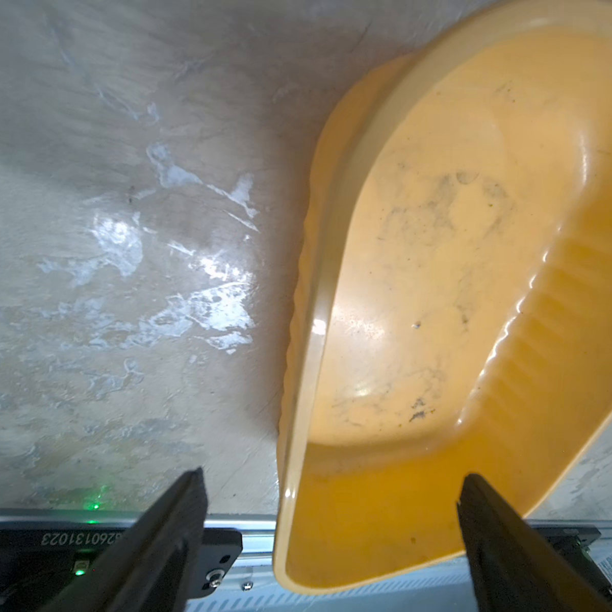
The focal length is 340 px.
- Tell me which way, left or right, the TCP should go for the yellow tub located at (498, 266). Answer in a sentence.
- The side of the gripper that the yellow tub located at (498, 266) is on is the right.
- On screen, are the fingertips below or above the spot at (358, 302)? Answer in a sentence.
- In the photo, the fingertips are below the spot at (358, 302).
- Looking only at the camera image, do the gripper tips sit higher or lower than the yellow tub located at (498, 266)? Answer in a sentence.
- In the camera image, the gripper tips appear lower than the yellow tub located at (498, 266).
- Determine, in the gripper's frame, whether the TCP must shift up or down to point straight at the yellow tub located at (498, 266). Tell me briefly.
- It's up.
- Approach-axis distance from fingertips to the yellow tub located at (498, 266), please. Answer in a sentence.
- Projected onto the approach axis, the distance from the fingertips to the yellow tub located at (498, 266) comes to 105mm.
